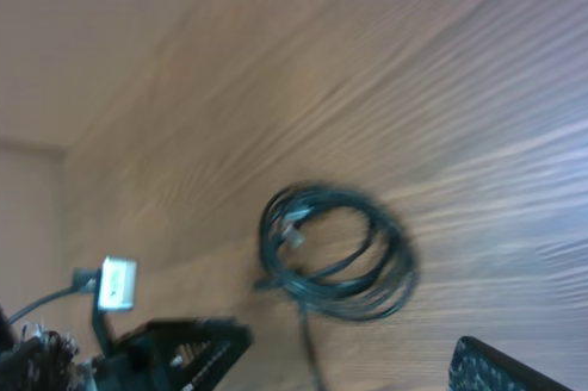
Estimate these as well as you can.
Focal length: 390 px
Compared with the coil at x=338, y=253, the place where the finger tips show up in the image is lower.
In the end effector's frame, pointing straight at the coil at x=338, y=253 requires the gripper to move down.
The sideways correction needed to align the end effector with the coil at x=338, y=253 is 69 millimetres right.
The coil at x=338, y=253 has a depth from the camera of 377 millimetres.
